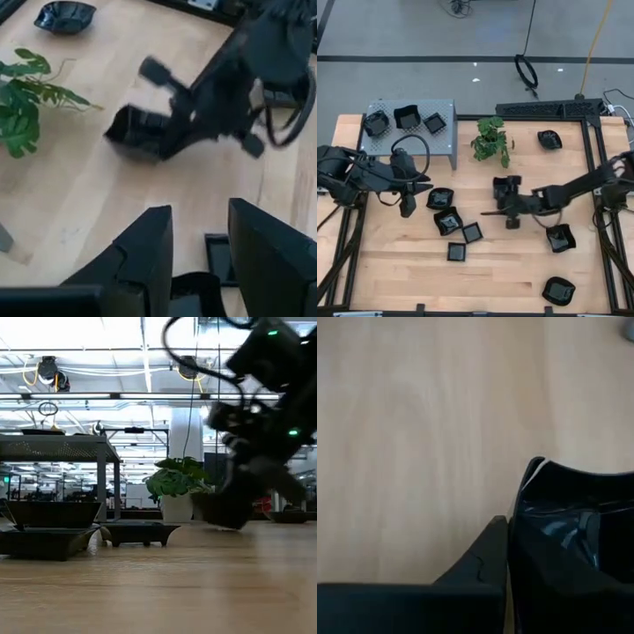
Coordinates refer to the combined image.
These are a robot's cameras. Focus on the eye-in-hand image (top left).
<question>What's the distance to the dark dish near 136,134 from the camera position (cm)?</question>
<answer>44.6</answer>
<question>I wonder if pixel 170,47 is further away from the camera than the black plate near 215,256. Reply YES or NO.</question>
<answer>YES</answer>
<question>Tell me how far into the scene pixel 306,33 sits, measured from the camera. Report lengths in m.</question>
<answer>0.300</answer>
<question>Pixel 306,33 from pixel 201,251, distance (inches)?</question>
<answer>10.4</answer>
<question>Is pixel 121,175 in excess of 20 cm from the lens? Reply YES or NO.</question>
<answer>YES</answer>
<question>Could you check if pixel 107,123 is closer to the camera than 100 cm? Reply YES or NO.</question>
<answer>YES</answer>
